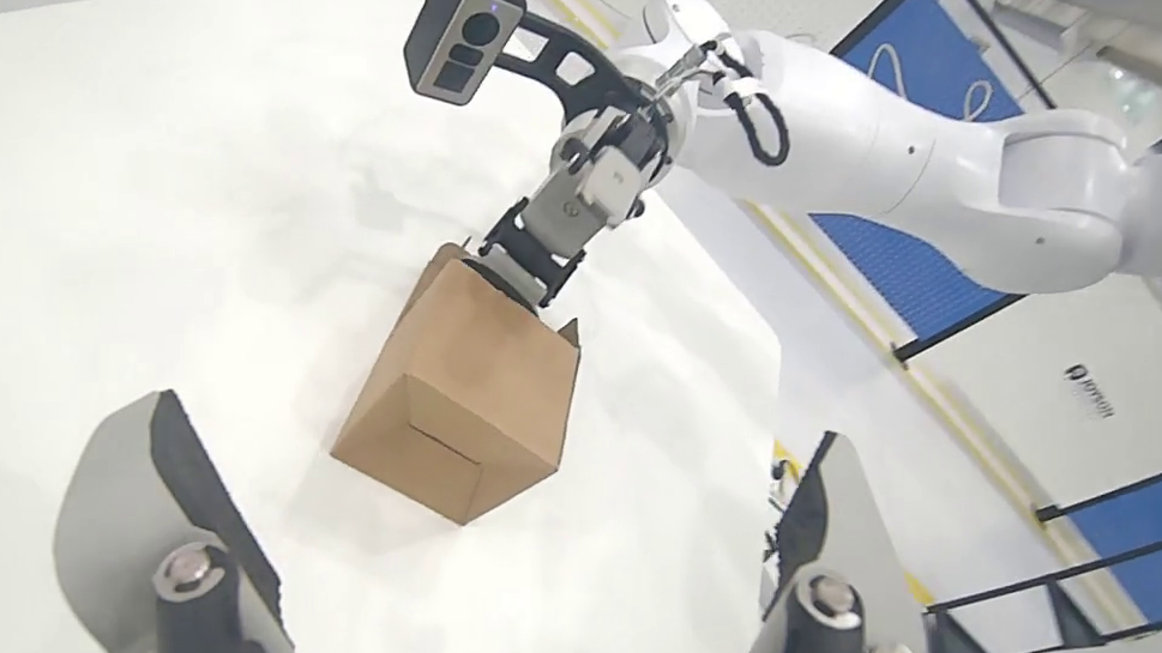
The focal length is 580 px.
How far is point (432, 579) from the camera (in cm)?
28.3
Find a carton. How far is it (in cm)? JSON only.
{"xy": [464, 391], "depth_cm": 24.1}
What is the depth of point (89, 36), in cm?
29.8
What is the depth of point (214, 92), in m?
0.34
